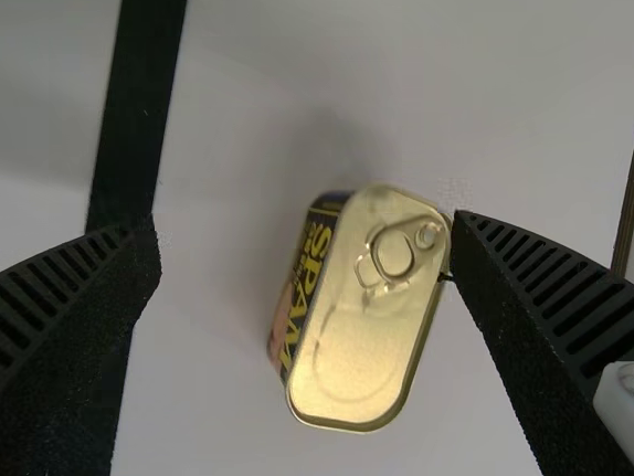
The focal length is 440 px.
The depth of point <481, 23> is 9.5 in.
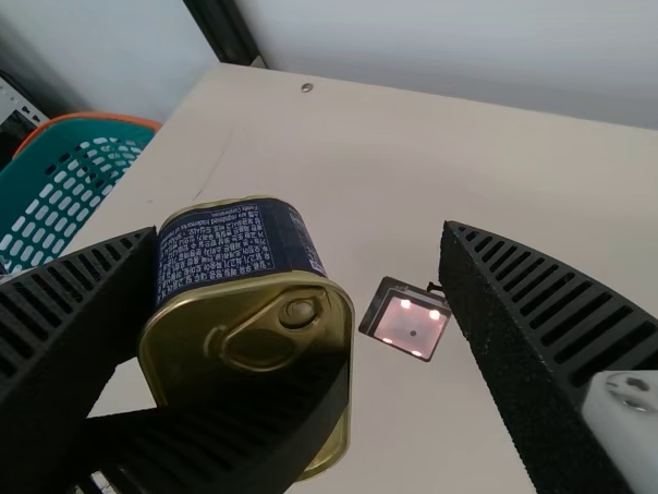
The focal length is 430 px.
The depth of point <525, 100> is 17.4 in.
